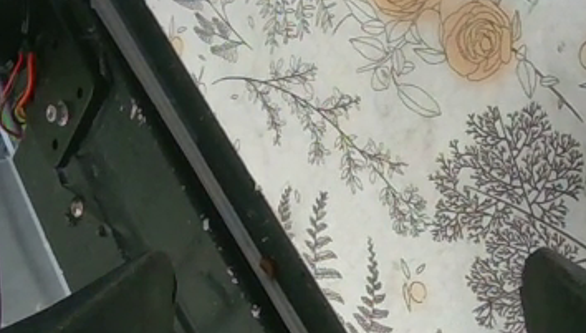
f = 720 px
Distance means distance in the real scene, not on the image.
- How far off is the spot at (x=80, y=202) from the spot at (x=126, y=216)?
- 42 mm
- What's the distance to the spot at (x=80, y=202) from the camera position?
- 409 mm
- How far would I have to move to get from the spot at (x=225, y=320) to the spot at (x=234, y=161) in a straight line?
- 72 mm
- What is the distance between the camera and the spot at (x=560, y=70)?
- 214 mm
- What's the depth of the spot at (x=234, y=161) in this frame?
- 329 mm
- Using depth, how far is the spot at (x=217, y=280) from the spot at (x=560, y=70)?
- 185 mm
